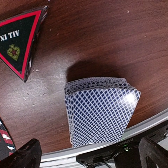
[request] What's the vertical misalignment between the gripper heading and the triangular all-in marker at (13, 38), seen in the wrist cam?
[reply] 8.9cm up.
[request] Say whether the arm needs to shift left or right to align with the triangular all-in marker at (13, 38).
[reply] Left.
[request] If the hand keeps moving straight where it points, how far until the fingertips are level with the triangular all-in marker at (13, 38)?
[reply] 2.1cm.
